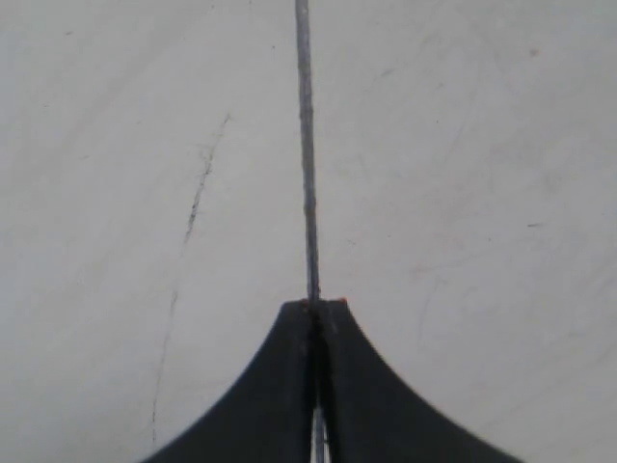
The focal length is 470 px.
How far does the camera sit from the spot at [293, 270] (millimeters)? 219
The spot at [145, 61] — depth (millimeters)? 228
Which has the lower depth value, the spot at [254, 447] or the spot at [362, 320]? spot at [254, 447]
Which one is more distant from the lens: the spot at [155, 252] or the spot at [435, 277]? spot at [155, 252]
